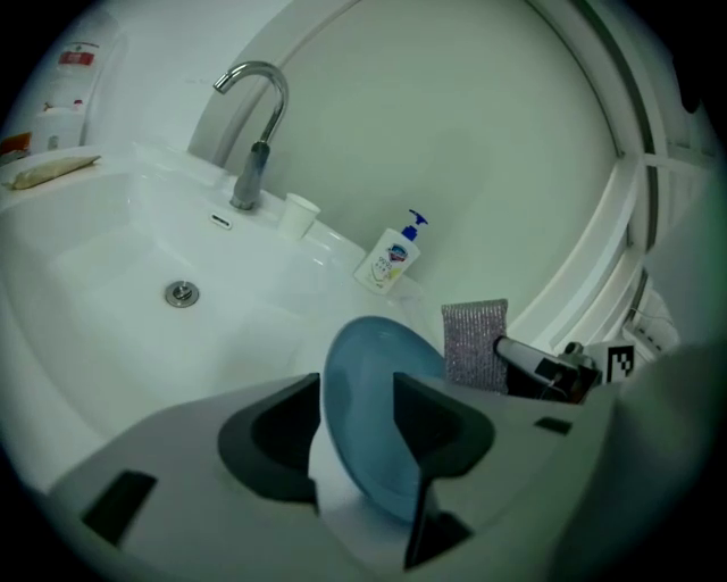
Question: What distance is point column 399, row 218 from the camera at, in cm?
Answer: 52.4

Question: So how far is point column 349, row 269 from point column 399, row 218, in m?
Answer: 0.267

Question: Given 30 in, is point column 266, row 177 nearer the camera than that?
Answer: yes

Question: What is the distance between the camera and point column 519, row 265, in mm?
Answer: 633

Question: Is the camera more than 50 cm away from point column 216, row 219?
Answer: no

